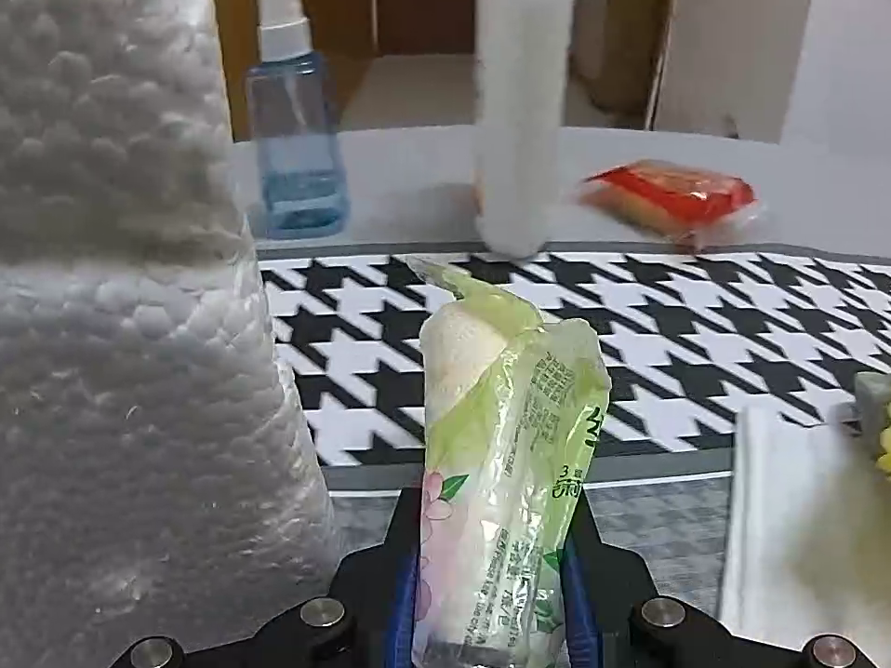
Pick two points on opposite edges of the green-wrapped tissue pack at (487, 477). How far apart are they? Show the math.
Real size ≈ 3.1 cm
Opposite edges: (422, 477), (585, 477)
Apparent size = 585 − 422 = 163 px
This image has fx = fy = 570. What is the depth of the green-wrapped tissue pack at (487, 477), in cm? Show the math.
Distance from the camera = focal length × real size / apparent size = 570 × 3.1 / 163 = 10.8 cm
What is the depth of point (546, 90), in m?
0.204
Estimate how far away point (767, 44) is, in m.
1.117
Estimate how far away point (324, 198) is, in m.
0.267
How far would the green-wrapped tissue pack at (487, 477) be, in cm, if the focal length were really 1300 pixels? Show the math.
Distance from the camera = focal length × real size / apparent size = 1300 × 3.1 / 163 = 24.7 cm
